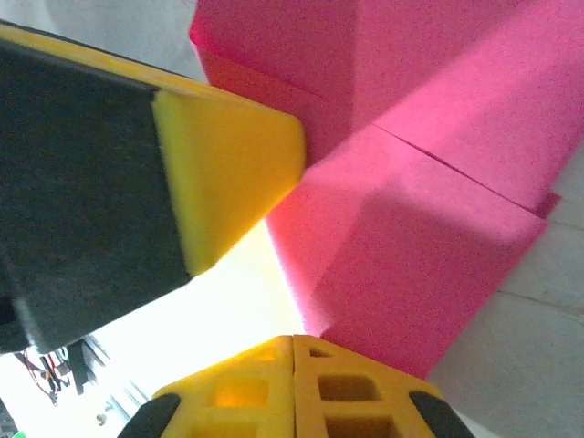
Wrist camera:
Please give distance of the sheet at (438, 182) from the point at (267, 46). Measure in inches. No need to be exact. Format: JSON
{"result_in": 2}

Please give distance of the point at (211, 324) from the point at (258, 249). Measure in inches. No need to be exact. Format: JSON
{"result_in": 2}

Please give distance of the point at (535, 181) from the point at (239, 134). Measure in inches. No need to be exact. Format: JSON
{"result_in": 2}

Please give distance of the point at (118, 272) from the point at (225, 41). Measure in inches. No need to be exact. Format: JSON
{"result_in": 3}

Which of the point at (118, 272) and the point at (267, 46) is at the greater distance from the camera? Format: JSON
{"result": "point at (267, 46)"}

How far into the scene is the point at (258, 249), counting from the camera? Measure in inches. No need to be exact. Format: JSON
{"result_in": 4}

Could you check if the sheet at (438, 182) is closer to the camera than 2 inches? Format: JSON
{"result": false}

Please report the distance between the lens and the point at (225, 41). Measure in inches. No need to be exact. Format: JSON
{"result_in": 4}

